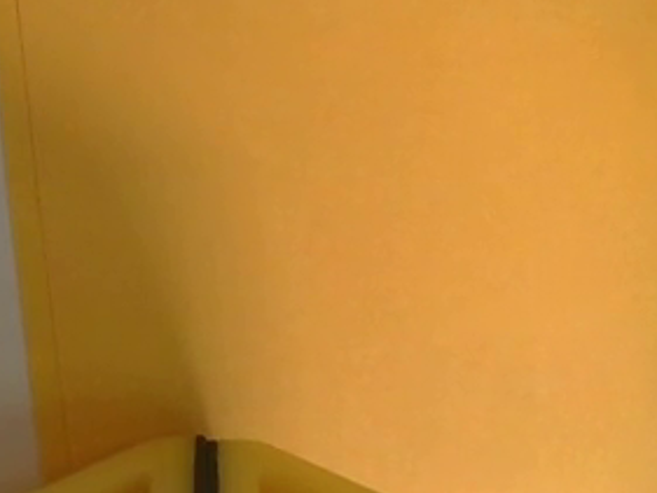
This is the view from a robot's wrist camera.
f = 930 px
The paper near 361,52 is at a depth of 10 cm.
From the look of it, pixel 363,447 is 11 cm from the camera.
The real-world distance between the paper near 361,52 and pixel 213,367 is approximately 4 cm.
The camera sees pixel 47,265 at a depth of 8 cm.
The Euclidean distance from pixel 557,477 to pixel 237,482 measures 7 cm.
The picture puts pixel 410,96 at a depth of 11 cm.
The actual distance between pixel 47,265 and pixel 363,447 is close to 5 cm.
